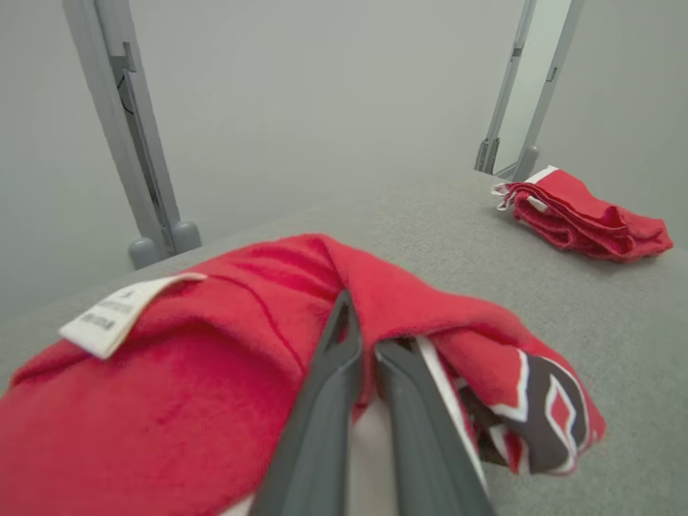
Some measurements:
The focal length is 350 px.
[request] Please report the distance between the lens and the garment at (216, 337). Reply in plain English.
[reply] Somewhere near 11.3 cm.
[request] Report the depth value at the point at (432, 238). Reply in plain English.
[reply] It's roughly 36.0 cm from the lens.
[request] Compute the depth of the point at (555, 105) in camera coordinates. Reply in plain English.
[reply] The camera is 93.3 cm from the point at (555, 105).
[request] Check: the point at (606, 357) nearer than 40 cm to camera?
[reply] yes
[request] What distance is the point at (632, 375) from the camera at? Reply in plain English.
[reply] Close to 22.5 cm.
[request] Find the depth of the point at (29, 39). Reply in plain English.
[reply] It's roughly 39.2 cm from the lens.
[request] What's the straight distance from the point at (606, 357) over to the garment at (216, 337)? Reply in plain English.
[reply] About 26.7 cm.
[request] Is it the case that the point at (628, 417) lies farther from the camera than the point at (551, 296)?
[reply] no
